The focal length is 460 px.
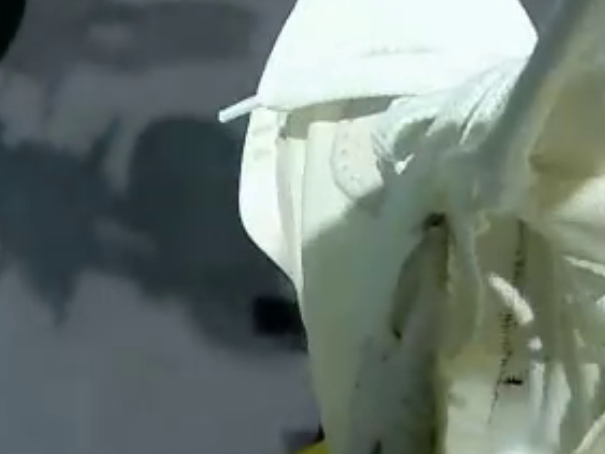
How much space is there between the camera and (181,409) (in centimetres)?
24.0

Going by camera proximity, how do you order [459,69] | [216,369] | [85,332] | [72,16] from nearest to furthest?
[459,69], [216,369], [85,332], [72,16]

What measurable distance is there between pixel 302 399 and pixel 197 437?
69 millimetres

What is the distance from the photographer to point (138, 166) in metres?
0.259

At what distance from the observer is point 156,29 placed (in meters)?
0.268

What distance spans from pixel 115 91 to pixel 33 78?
91 millimetres

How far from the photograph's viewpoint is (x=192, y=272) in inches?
9.67

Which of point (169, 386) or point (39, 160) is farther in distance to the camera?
point (39, 160)

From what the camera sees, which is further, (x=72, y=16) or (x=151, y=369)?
(x=72, y=16)

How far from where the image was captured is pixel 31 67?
0.292m

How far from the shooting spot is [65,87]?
280 millimetres

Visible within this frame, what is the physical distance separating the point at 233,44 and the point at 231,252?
0.401 feet

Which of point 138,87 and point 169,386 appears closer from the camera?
point 169,386

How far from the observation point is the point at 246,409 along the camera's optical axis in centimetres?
23.3

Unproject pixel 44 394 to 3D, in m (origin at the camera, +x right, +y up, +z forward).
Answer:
(-0.183, -0.108, 0.263)

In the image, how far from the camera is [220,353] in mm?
238

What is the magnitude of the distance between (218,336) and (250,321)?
0.021 m

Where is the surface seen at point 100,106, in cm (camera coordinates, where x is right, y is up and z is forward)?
(-13.3, 8.0, 27.1)

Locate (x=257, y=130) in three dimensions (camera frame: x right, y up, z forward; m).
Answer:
(-0.025, 0.051, 0.237)

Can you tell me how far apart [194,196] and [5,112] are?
0.195 m

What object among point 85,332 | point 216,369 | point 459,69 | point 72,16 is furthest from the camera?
point 72,16

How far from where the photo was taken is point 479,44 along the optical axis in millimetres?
219

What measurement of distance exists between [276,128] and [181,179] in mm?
62
